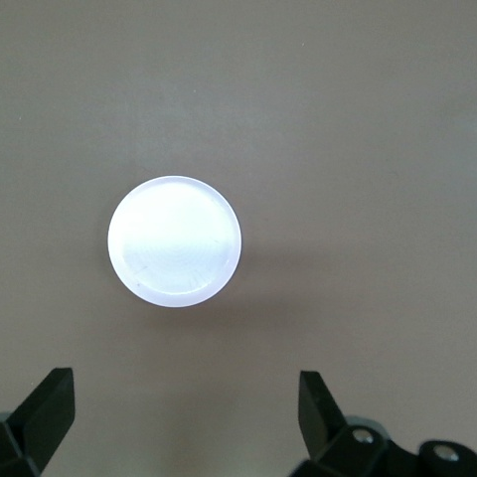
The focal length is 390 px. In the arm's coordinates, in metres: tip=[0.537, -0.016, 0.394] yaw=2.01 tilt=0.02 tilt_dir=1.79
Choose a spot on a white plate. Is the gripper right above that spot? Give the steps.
White plate: pixel (174, 240)
Spot straight below the gripper: (198, 248)
Gap right in the picture ≈ -0.034 m
Gap up in the picture ≈ 0.012 m
Picture right, in the arm's axes = (cos(yaw), sin(yaw)) = (cos(2.01), sin(2.01)) = (-0.425, 0.905)
Picture up, in the arm's axes = (-sin(yaw), cos(yaw)) = (-0.905, -0.425)
Move = gap right × picture right + gap up × picture up = -0.034 × (-0.425, 0.905) + 0.012 × (-0.905, -0.425) = (0.004, -0.036) m
Target = tip + move = (0.537, -0.016) + (0.004, -0.036) = (0.541, -0.052) m
Distance to move = √(0.004² + (-0.036)²) = 0.036 m
Lined up (within 0.02 m)? 0.036 ≥ 0.02, so no
